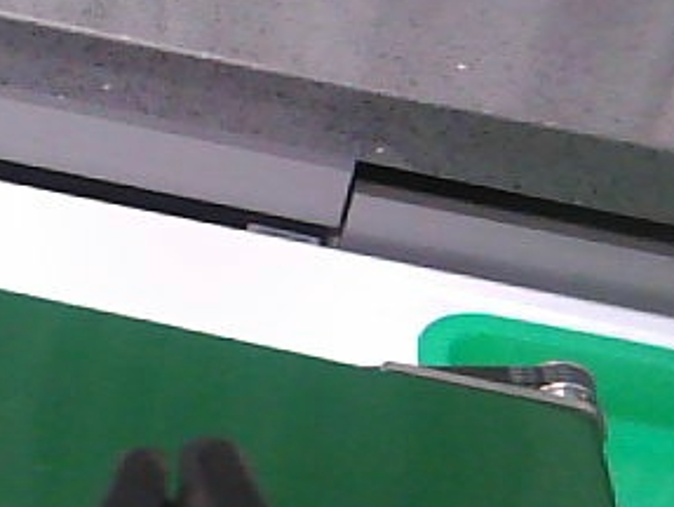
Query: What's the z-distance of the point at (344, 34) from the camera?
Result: 56.0 centimetres
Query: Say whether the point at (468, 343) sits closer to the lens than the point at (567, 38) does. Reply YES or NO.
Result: YES
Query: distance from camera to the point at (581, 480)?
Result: 36.9 centimetres
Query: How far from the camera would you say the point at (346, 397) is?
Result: 37.6 centimetres
